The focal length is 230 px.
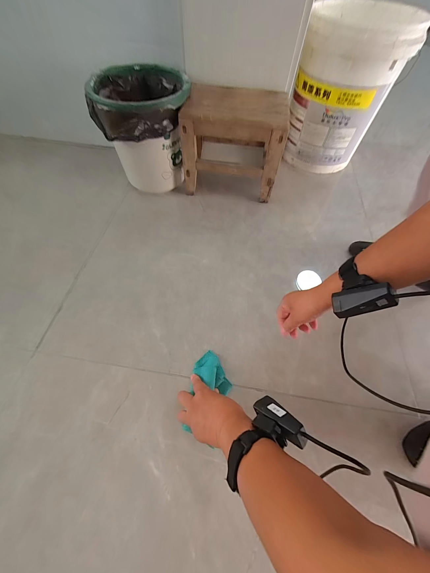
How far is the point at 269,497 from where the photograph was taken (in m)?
0.195

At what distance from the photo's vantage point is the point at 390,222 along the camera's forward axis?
704 millimetres

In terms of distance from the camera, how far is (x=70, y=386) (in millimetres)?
459

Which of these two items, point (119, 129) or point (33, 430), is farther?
point (119, 129)

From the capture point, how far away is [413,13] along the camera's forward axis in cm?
63.8

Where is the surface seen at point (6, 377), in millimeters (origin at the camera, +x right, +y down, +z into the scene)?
(-429, 188, 468)

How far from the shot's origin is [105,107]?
52.7 cm

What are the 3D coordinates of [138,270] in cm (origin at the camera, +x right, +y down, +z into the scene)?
(-20.4, -4.3, 60.5)

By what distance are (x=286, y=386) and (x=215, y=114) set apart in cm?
64.4

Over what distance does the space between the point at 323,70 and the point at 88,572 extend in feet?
3.803

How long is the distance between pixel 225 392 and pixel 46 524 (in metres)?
0.341

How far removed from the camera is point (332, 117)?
68.6 centimetres

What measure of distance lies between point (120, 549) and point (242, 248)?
0.636 meters

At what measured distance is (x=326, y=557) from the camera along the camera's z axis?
13.9 centimetres

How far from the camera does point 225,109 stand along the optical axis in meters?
0.557

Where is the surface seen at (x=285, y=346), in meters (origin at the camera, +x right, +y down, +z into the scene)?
(0.157, 0.134, 0.508)

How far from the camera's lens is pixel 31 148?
0.884 m

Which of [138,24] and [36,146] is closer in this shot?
[138,24]

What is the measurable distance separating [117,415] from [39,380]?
181 mm

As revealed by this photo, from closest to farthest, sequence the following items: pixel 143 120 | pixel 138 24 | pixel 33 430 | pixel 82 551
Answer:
pixel 82 551 < pixel 33 430 < pixel 143 120 < pixel 138 24

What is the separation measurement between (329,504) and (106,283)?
0.569 metres

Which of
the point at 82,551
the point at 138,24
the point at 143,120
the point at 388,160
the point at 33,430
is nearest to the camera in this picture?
the point at 82,551
